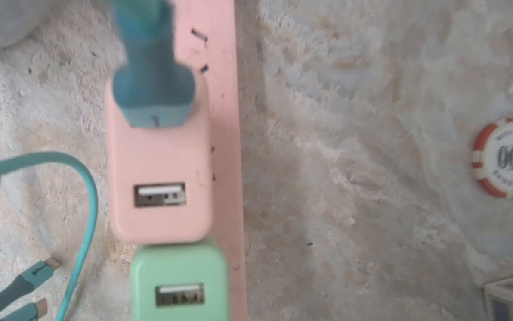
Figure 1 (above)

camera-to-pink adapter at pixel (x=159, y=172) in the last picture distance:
6.7 cm
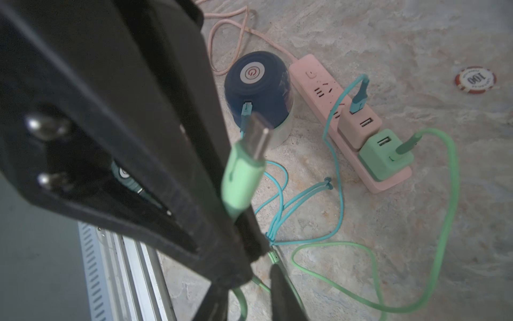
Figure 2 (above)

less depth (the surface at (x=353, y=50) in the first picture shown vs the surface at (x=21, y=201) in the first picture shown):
the surface at (x=21, y=201) in the first picture shown
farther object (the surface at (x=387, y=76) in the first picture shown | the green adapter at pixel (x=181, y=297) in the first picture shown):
the surface at (x=387, y=76) in the first picture shown
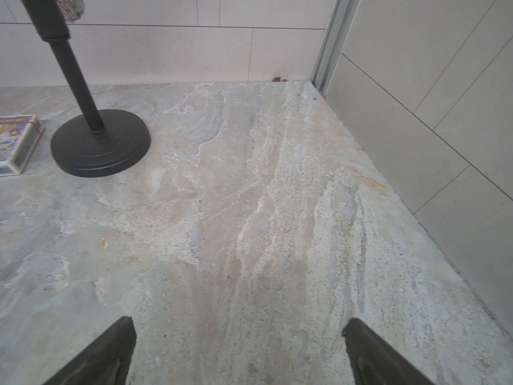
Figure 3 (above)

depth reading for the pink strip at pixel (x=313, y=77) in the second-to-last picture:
28.7 cm
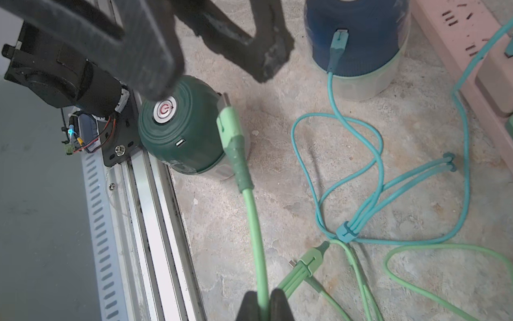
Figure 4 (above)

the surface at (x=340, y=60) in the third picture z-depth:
41.9 cm
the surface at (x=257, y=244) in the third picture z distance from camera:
21.9 cm
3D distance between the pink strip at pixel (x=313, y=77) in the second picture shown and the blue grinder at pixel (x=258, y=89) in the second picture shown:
13.6 cm
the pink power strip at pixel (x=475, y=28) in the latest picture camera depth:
24.6 cm
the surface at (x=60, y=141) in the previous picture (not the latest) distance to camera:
24.9 cm
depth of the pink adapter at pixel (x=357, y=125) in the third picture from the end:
20.0 cm
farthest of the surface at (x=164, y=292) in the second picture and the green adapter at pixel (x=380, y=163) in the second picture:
the surface at (x=164, y=292) in the second picture
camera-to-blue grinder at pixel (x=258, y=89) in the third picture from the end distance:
20.4 cm
